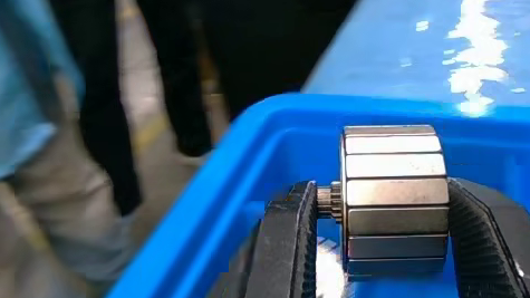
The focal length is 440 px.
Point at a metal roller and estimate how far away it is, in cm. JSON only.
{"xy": [388, 200], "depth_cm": 9.1}
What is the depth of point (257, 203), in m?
0.176
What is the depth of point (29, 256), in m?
0.807
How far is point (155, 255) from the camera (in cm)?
14.0
